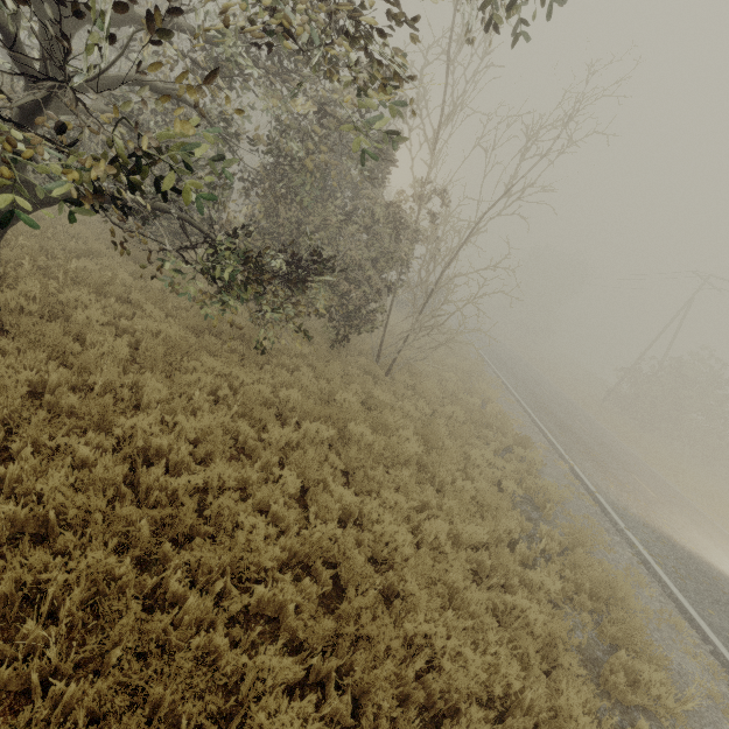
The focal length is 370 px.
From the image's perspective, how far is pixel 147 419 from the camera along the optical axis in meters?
5.12

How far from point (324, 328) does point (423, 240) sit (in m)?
4.00

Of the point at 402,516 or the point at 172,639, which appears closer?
the point at 172,639

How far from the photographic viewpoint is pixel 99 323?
7032 millimetres

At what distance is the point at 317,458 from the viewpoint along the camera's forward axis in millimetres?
5967

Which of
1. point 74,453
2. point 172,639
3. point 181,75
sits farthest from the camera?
point 74,453

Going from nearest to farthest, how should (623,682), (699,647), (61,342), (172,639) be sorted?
1. (172,639)
2. (623,682)
3. (61,342)
4. (699,647)

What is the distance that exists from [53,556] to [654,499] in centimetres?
1658

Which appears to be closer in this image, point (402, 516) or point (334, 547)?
point (334, 547)

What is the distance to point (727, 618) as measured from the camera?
26.0ft

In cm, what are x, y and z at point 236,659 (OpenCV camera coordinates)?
(-116, 267, 340)

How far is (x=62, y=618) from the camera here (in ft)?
10.3

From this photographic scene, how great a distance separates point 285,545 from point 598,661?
195 inches

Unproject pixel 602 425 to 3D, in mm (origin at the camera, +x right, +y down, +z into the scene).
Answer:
(15284, 3888, 23997)

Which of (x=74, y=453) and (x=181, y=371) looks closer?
(x=74, y=453)

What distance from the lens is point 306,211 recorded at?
11542 mm

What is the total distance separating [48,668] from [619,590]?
7.94 meters

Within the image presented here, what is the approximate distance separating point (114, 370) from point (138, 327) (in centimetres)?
226

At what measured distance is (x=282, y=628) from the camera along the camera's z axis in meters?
3.93

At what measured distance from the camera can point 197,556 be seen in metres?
3.86

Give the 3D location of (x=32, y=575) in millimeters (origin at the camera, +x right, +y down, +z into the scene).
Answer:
(-2814, 1785, 3177)
